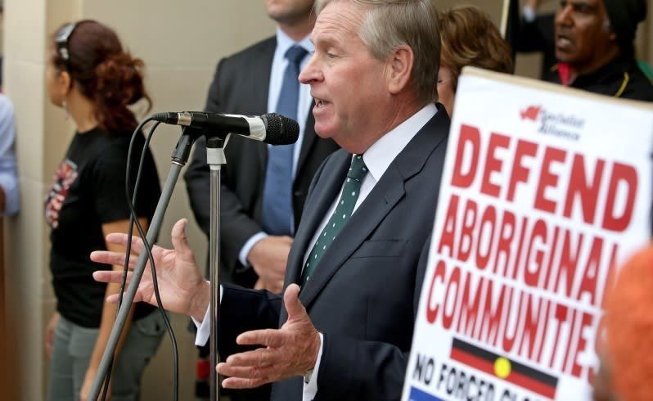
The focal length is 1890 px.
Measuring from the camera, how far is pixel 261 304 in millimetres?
4705

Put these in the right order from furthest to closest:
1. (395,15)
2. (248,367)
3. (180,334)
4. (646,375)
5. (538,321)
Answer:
1. (180,334)
2. (395,15)
3. (248,367)
4. (538,321)
5. (646,375)

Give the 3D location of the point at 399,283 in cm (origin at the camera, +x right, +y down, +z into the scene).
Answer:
(16, 18, 407)

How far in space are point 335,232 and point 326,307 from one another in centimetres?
31

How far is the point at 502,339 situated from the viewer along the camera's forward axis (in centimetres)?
296

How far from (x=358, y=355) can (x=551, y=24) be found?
639cm

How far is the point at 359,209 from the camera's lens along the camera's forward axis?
14.1 ft

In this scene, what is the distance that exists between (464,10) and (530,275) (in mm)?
3332

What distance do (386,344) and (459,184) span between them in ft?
3.20

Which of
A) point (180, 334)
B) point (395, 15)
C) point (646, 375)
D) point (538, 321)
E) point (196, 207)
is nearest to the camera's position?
point (646, 375)

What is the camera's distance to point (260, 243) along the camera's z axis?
21.4 ft

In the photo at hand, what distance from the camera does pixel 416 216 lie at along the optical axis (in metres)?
4.17

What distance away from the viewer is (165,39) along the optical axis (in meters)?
8.55

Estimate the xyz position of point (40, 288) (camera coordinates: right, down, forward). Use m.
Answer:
(-1.27, 0.39, 8.37)

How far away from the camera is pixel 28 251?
336 inches

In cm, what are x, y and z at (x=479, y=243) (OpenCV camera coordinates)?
(25, 7, 304)

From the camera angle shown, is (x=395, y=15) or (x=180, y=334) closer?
(x=395, y=15)

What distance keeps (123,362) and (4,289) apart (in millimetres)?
2283

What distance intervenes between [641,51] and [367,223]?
8311mm

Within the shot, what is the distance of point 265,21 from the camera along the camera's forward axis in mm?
8935

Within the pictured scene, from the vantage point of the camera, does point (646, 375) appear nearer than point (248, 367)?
Yes

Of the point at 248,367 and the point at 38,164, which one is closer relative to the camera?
the point at 248,367

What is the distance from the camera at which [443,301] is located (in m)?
3.12
